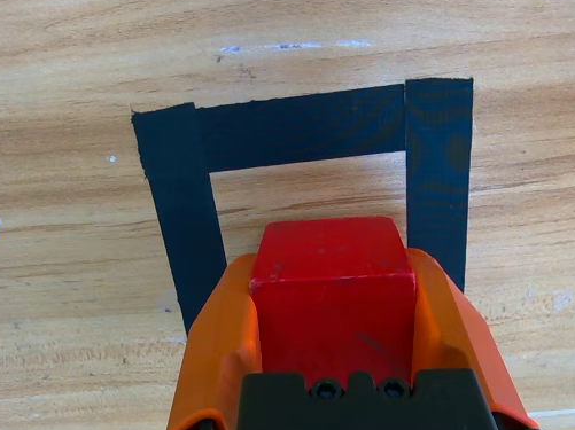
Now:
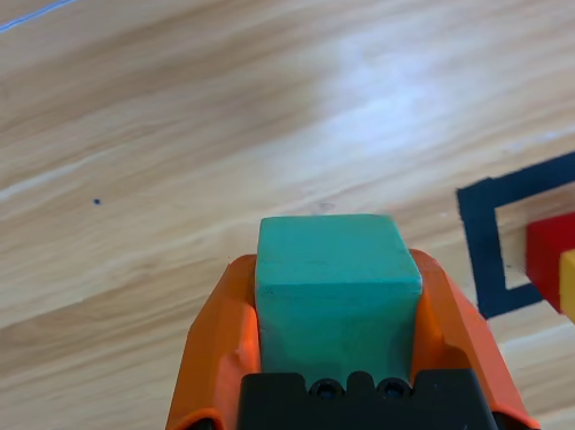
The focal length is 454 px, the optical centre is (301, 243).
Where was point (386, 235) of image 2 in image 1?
moved
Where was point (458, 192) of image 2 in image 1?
[136, 119]
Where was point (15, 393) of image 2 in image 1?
out of view
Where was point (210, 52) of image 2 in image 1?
out of view
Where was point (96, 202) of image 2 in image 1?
out of view
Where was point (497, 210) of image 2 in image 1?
[213, 176]
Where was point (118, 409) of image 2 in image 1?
out of view
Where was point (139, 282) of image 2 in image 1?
out of view
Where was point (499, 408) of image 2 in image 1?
on the gripper
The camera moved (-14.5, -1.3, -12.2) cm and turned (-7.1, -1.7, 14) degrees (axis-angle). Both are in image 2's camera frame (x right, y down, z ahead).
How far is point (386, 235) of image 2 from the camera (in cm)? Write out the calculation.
In image 1: it moved, so can't triangulate
Estimated depth ~ 12.6 cm
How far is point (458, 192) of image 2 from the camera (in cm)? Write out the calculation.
In image 1: (136, 119)
Lens distortion: small
With the camera's turn undone = (136, 119) rotated by (7.1, 1.7, -14) degrees = (113, 103)
Parallax in x = 113 - 458 = -345 px
Pixels from centre = 113 - 301 = -188 px
Depth = (focal length * move right - pixels from centre * move ahead) / parallax = (454 * (-14.5) - (-188) * (-12.2)) / (-345) = (-6583 - 2293.6) / (-345) = -8876.6 / (-345) = 25.7 cm
